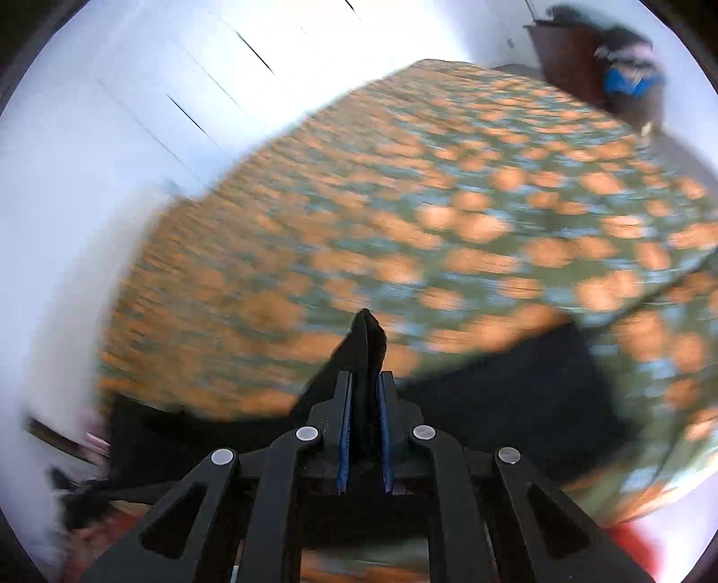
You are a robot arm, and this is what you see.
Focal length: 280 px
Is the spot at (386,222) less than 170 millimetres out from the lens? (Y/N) N
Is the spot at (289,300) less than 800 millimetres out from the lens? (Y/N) Y
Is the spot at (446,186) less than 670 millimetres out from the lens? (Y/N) Y
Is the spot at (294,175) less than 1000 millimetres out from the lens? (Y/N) Y
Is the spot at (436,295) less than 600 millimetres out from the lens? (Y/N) Y
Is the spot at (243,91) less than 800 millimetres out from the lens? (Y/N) N
